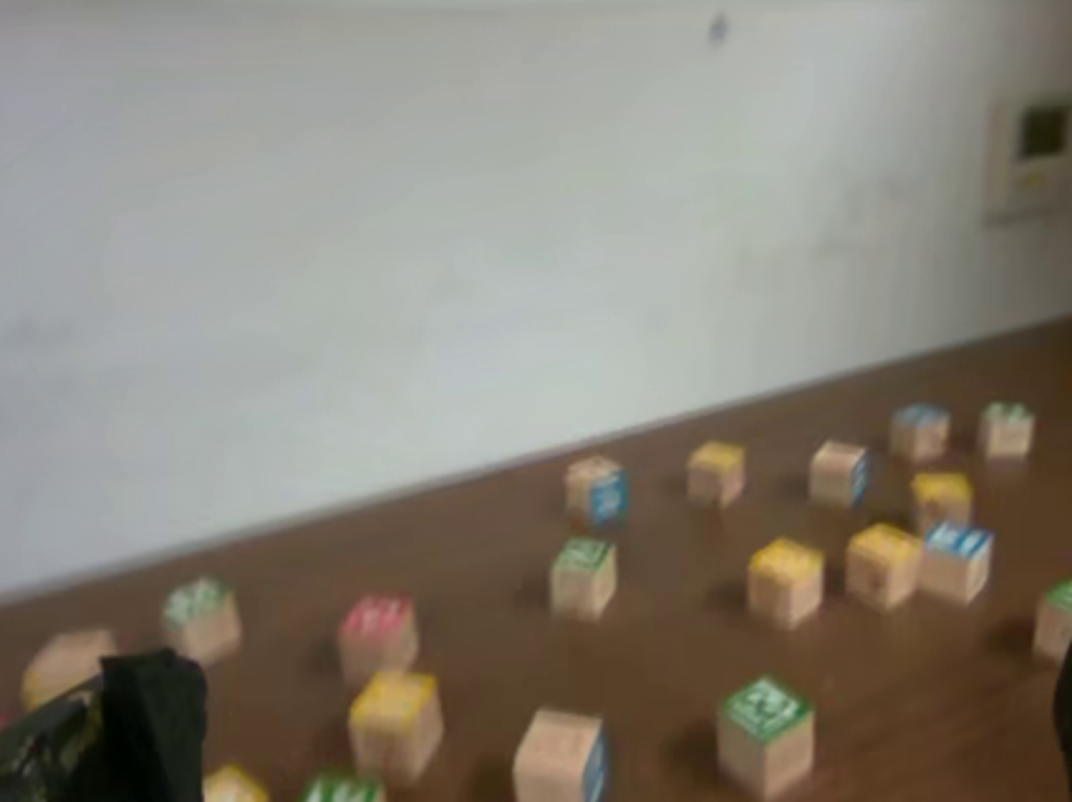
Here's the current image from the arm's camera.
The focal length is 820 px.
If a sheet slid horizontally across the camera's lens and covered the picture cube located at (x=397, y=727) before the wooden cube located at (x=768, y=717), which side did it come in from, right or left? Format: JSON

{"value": "left"}

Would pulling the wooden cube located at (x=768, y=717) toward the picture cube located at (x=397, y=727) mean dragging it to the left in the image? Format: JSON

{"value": "yes"}

